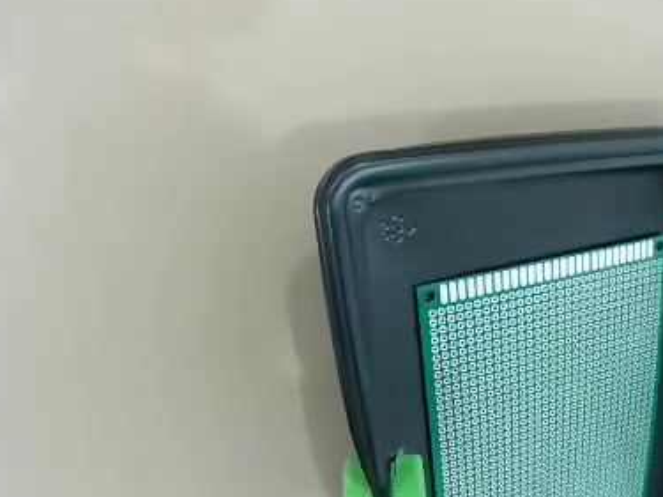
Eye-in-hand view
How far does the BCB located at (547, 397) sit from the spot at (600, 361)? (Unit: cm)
2 cm
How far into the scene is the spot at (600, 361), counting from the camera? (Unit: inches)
6 in
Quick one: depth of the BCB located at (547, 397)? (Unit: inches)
6 in
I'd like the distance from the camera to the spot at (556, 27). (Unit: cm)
15 cm
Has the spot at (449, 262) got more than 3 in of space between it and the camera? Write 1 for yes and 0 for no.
1
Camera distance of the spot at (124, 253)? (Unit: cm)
14 cm
